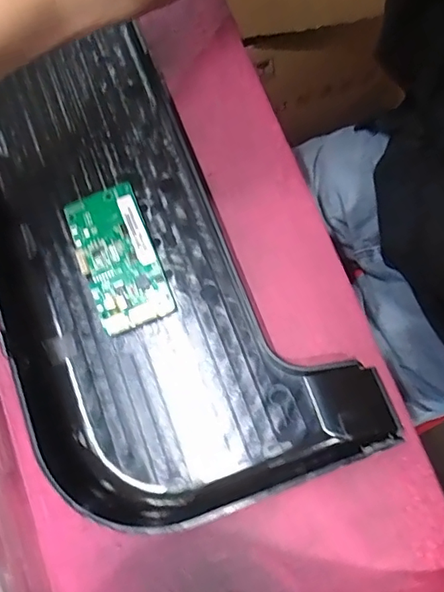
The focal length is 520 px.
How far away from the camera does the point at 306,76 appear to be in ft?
2.46

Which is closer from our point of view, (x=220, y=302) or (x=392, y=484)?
(x=392, y=484)

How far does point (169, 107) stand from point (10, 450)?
0.827 feet

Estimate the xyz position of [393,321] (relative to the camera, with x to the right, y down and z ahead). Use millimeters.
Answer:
(177, 26, 533)

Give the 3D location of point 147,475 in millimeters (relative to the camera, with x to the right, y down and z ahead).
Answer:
(-44, 107, 307)

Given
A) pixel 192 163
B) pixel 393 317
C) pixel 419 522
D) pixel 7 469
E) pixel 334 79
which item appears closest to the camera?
pixel 419 522

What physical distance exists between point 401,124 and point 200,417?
0.37 meters

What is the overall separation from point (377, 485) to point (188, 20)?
347mm

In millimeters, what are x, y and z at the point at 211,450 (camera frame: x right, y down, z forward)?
(-6, 91, 303)

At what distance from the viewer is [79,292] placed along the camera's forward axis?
0.34 metres

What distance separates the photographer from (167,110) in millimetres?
370

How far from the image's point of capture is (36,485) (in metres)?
0.32

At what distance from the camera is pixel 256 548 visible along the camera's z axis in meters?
0.30

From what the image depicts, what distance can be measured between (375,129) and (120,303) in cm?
37.5

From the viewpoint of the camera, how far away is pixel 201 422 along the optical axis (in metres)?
0.31

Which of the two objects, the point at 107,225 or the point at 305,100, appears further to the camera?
the point at 305,100

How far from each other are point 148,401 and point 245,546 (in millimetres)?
102

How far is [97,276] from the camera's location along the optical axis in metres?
0.34

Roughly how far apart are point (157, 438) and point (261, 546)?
8.6 cm

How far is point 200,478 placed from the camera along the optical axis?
0.977 ft

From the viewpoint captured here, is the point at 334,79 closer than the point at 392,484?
No

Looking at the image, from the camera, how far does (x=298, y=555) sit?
0.29 meters

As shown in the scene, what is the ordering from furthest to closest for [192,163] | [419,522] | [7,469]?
[192,163], [7,469], [419,522]
